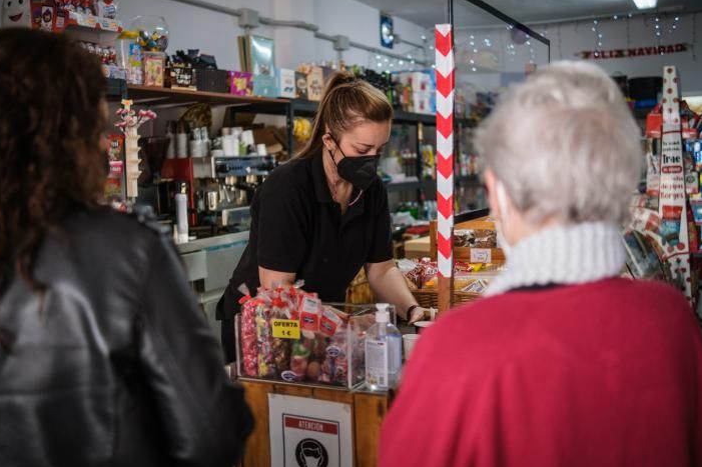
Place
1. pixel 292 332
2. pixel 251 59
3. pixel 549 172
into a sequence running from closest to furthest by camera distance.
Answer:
pixel 549 172 → pixel 292 332 → pixel 251 59

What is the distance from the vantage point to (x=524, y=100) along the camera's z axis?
118cm

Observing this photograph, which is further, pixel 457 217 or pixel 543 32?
pixel 543 32

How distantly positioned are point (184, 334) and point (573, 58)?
33.0 feet

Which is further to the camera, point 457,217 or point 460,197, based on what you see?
point 460,197

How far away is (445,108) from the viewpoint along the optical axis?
2.54 meters

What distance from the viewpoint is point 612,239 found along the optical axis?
120cm

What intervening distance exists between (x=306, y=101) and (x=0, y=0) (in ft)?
8.05

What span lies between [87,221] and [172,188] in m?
3.90

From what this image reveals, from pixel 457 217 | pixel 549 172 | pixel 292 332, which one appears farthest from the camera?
pixel 457 217

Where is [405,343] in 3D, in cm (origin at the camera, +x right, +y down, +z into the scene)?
(16, 34, 227)

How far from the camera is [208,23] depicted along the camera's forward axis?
623cm

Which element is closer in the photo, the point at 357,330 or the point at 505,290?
the point at 505,290

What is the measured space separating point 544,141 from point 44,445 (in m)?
0.94

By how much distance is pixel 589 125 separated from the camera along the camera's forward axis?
1136mm

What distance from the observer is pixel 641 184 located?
8549 mm

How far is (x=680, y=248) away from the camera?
626 cm

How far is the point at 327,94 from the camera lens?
266cm

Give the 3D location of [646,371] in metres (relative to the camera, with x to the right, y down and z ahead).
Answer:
(0.47, 0.22, 1.20)

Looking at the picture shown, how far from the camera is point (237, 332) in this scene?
7.16 feet

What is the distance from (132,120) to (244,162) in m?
1.21

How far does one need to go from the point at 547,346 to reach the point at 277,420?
1.17 meters

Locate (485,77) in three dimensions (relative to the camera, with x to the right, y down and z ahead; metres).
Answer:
(1.92, -2.24, 10.65)
